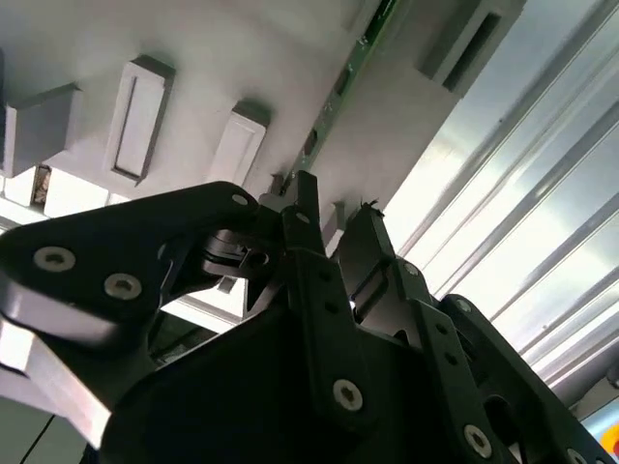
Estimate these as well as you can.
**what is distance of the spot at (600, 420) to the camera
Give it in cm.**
Roughly 23.9 centimetres.

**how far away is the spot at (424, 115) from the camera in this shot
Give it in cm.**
Roughly 17.6 centimetres.

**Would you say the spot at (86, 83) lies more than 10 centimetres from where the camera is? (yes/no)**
Yes.

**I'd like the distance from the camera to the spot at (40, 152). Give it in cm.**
Roughly 17.1 centimetres.

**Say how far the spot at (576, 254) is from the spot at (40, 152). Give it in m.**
Roughly 0.285 metres.

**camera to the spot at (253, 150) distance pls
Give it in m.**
Roughly 0.177 metres.

